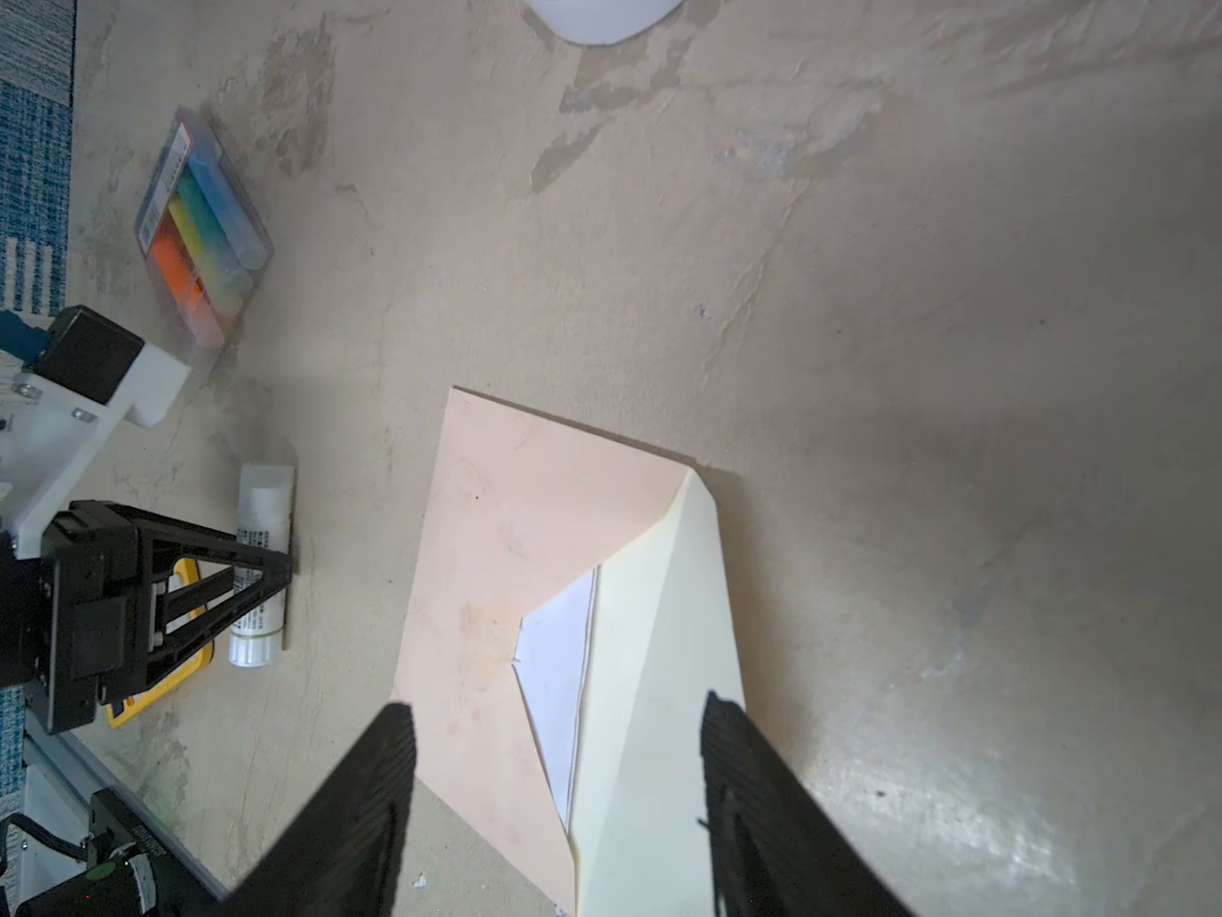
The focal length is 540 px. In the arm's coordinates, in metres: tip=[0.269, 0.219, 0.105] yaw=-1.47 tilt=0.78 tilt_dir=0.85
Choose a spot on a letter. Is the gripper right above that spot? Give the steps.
Letter: at (553, 665)
Where the gripper would land: (713, 623)
Offset right in the image ~ -0.061 m
Offset up in the image ~ -0.022 m
Image right, in the arm's axes = (cos(yaw), sin(yaw)) = (cos(-1.47), sin(-1.47)) = (0.101, -0.995)
Image up, in the arm's axes = (-sin(yaw), cos(yaw)) = (0.995, 0.101)
Move = offset right * image right + offset up * image up = -0.061 * (0.101, -0.995) + (-0.022) * (0.995, 0.101) = (-0.028, 0.058) m
Target = tip + move = (0.269, 0.219) + (-0.028, 0.058) = (0.241, 0.277) m
Length of the move = sqrt((-0.028)**2 + 0.058**2) = 0.064 m
Lined up (within 0.02 m)? 0.064 >= 0.02, so no
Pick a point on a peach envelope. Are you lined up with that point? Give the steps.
Peach envelope: at (515, 524)
Where the gripper would land: (713, 623)
Offset right in the image ~ -0.077 m
Offset up in the image ~ 0.026 m
Image right, in the arm's axes = (cos(yaw), sin(yaw)) = (cos(-1.47), sin(-1.47)) = (0.101, -0.995)
Image up, in the arm's axes = (-sin(yaw), cos(yaw)) = (0.995, 0.101)
Move = offset right * image right + offset up * image up = -0.077 * (0.101, -0.995) + 0.026 * (0.995, 0.101) = (0.018, 0.079) m
Target = tip + move = (0.269, 0.219) + (0.018, 0.079) = (0.287, 0.298) m
Length of the move = sqrt(0.018**2 + 0.079**2) = 0.081 m
Lined up (within 0.02 m)? 0.081 >= 0.02, so no
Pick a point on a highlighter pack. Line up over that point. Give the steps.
Highlighter pack: at (201, 228)
Where the gripper would land: (713, 623)
Offset right in the image ~ -0.310 m
Offset up in the image ~ 0.188 m
Image right, in the arm's axes = (cos(yaw), sin(yaw)) = (cos(-1.47), sin(-1.47)) = (0.101, -0.995)
Image up, in the arm's axes = (-sin(yaw), cos(yaw)) = (0.995, 0.101)
Move = offset right * image right + offset up * image up = -0.310 * (0.101, -0.995) + 0.188 * (0.995, 0.101) = (0.156, 0.327) m
Target = tip + move = (0.269, 0.219) + (0.156, 0.327) = (0.425, 0.546) m
Length of the move = sqrt(0.156**2 + 0.327**2) = 0.362 m
Lined up already (within 0.02 m)? 0.362 >= 0.02, so no
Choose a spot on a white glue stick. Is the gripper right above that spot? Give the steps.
White glue stick: at (263, 501)
Where the gripper would land: (713, 623)
Offset right in the image ~ -0.239 m
Offset up in the image ~ 0.031 m
Image right, in the arm's axes = (cos(yaw), sin(yaw)) = (cos(-1.47), sin(-1.47)) = (0.101, -0.995)
Image up, in the arm's axes = (-sin(yaw), cos(yaw)) = (0.995, 0.101)
Move = offset right * image right + offset up * image up = -0.239 * (0.101, -0.995) + 0.031 * (0.995, 0.101) = (0.007, 0.241) m
Target = tip + move = (0.269, 0.219) + (0.007, 0.241) = (0.276, 0.460) m
Length of the move = sqrt(0.007**2 + 0.241**2) = 0.241 m
Lined up (within 0.02 m)? 0.241 >= 0.02, so no
